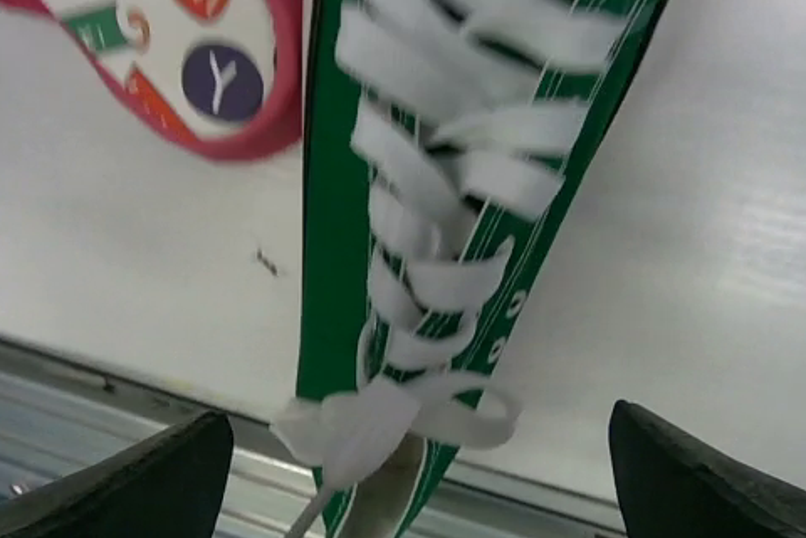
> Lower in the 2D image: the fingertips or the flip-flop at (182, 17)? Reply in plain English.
The fingertips are lower in the 2D image.
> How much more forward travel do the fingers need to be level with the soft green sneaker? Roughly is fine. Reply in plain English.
0.05 meters or so.
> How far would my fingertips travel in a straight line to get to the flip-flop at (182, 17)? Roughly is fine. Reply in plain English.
About 0.14 meters from the flip-flop at (182, 17).
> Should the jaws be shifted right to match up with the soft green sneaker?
yep
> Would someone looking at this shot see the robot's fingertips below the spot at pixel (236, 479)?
Nope.
